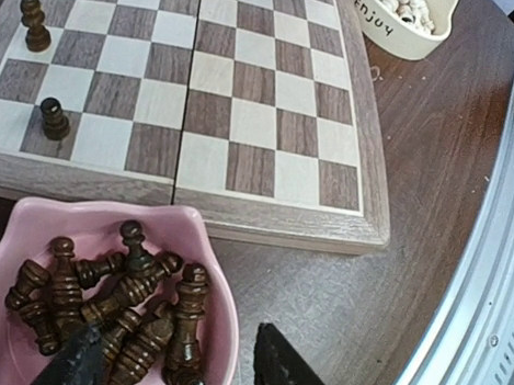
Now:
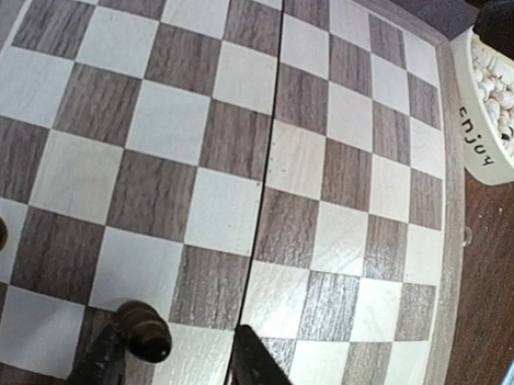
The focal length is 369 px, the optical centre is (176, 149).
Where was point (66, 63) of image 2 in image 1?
out of view
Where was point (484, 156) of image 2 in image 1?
[384, 27]
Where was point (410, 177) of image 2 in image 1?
[307, 25]
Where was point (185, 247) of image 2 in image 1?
[152, 43]
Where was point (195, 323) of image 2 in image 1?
[160, 80]
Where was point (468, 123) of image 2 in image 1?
[364, 7]
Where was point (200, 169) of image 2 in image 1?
[159, 11]
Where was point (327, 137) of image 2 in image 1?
[238, 1]
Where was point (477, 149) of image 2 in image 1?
[376, 23]
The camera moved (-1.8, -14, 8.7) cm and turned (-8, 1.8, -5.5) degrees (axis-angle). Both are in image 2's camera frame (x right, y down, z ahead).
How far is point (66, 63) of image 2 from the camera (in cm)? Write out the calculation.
Same point in image 1: out of view, so can't triangulate
Depth ≈ 14.5 cm
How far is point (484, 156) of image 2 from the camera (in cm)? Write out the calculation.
Same point in image 1: (384, 27)
Lens distortion: too large to triangulate
Depth ≈ 19.5 cm
